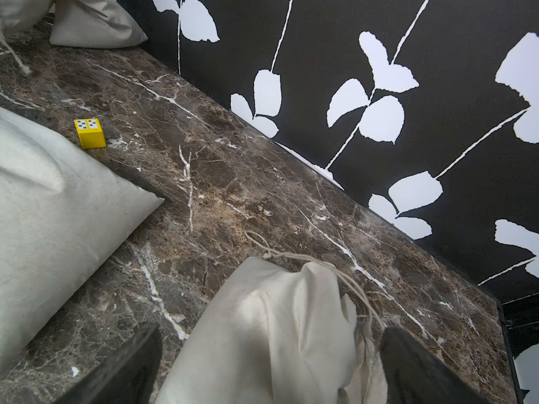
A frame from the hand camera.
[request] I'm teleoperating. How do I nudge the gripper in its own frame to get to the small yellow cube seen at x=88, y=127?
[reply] left 26.2 centimetres, up 4.0 centimetres, forward 27.4 centimetres
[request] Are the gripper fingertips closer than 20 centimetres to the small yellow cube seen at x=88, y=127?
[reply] no
